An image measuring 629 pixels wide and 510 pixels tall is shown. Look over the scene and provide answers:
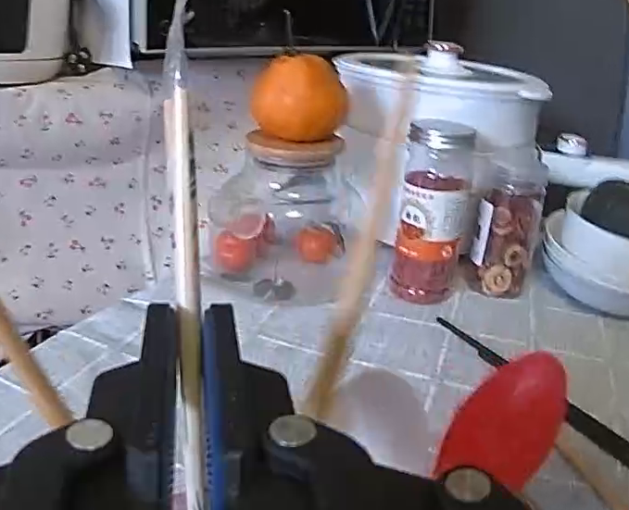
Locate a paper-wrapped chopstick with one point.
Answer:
(183, 189)

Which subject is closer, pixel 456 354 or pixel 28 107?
pixel 456 354

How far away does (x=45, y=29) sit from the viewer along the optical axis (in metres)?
0.526

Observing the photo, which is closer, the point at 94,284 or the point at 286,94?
the point at 286,94

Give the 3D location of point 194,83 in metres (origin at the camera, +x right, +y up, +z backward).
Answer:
(-0.134, 0.197, -0.622)

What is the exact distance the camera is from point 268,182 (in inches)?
17.71

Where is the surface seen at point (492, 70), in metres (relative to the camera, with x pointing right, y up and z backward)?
(0.218, 0.207, -0.628)

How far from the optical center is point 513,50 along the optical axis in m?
0.865

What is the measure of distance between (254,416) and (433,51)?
21.48 inches

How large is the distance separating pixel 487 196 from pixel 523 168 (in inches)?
1.60

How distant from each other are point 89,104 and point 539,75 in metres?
0.686

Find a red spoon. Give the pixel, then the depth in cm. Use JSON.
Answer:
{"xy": [501, 420], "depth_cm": 19.2}

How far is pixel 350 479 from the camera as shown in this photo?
0.246 ft

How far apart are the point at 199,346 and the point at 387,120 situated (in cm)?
43.1

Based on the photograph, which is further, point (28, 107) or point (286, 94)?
point (28, 107)

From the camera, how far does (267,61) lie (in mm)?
678

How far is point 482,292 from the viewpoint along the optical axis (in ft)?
1.668

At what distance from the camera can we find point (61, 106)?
0.538 m

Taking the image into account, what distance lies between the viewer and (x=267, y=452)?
0.265 ft
